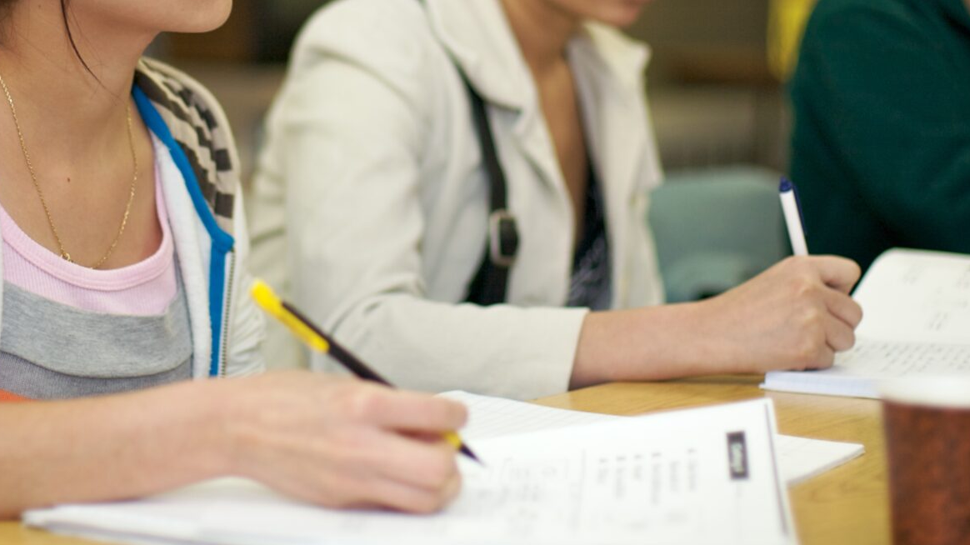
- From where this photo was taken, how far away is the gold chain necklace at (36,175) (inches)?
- 63.9 inches
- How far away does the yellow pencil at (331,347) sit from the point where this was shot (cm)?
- 129.4 centimeters
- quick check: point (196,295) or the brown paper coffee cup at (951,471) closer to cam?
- the brown paper coffee cup at (951,471)
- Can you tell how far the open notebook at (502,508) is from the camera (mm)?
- 1249 millimeters
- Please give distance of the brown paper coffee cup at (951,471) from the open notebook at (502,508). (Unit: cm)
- 22.3 centimeters
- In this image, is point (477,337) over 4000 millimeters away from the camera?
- no
